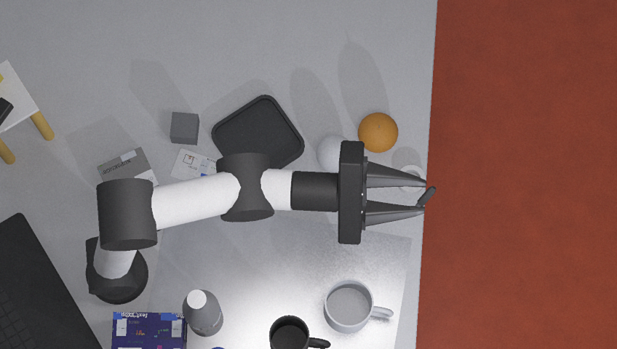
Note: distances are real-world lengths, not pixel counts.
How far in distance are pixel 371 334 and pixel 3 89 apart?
2.441 ft

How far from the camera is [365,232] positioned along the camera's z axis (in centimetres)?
232.3

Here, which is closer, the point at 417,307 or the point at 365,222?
the point at 365,222

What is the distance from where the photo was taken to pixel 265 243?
7.599 ft

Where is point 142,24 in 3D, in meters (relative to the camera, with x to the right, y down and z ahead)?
(-0.300, -0.272, 2.413)

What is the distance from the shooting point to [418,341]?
2904mm

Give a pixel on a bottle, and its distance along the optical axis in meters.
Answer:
(202,313), 2.103 meters

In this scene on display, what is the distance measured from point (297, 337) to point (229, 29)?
57.2 centimetres

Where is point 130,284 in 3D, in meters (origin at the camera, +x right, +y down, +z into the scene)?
(-0.291, 0.180, 2.178)

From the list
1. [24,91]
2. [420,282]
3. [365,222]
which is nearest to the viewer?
[365,222]

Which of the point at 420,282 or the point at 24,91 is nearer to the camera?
the point at 24,91

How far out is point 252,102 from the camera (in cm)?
236.4

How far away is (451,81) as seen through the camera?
3.049 meters

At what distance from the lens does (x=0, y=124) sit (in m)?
2.178

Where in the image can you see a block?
(184, 128)

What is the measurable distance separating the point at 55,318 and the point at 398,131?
67.4cm

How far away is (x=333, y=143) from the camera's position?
2295 millimetres

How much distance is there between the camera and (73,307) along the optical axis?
227.4 cm

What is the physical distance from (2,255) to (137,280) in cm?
24.3
